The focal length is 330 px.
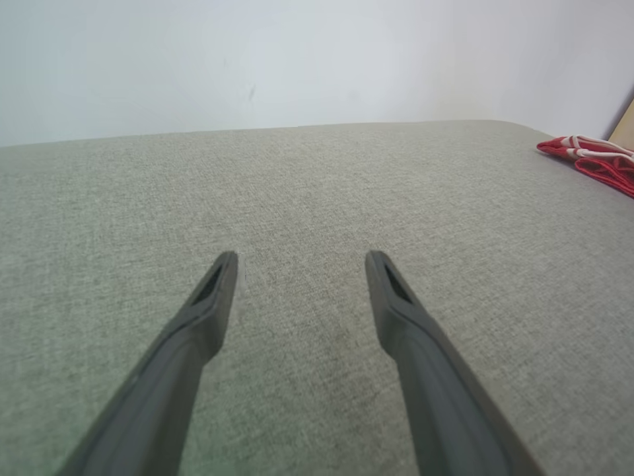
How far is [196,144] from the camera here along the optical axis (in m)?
0.257

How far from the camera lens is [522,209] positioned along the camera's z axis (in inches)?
9.23

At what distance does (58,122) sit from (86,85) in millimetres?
57

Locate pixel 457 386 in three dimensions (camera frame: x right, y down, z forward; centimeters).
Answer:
(2.6, 2.8, 6.3)

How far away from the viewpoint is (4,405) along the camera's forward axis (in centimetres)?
8.3

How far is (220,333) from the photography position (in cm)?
8.4

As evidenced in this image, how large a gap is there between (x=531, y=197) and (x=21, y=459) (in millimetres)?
317

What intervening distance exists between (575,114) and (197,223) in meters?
1.106

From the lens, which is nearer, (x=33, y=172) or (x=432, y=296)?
(x=432, y=296)

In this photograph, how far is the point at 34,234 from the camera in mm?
137

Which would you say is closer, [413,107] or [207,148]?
[207,148]

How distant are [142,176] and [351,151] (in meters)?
0.171

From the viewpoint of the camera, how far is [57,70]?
0.335m

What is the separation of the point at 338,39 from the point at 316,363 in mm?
510

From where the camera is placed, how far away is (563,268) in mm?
183

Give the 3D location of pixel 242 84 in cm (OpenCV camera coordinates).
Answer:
(-10.7, -22.0, 45.2)

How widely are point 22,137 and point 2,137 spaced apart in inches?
0.79

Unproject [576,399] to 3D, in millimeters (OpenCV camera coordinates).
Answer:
(96, 60, 121)

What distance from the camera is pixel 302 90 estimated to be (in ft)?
1.644

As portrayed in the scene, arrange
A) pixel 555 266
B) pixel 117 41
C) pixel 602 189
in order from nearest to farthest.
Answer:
pixel 555 266 → pixel 602 189 → pixel 117 41

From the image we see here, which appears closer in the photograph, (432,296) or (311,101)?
(432,296)

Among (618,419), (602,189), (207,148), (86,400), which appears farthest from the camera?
(602,189)

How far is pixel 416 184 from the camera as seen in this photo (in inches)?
9.48
